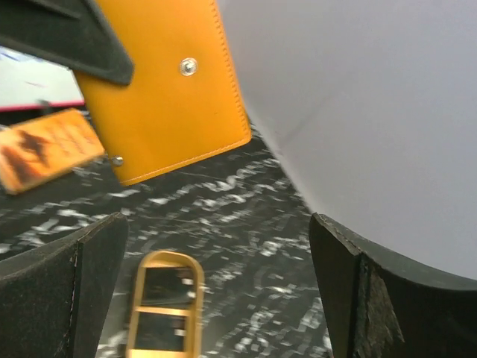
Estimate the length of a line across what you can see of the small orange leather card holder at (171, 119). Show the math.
Actual span ≈ 8.2 cm
Edges: (85, 100), (231, 60)
Span in the image = √((231 - 85)² + (100 - 60)²) = 151 px
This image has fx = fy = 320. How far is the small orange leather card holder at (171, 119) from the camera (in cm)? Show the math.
Depth = focal length · actual span / span in the image = 320 · 8.2 / 151 = 17.4 cm
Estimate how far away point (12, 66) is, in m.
0.546
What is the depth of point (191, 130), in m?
0.186
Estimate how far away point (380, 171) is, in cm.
68.7
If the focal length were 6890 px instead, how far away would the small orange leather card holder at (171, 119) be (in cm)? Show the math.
Depth = focal length · actual span / span in the image = 6890 · 8.2 / 151 = 374.2 cm
